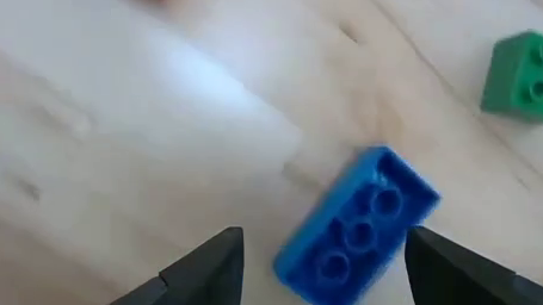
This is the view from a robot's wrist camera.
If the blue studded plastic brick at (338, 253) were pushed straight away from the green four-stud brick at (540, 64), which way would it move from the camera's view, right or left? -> left
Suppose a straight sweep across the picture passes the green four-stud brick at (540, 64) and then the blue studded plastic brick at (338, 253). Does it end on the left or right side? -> left
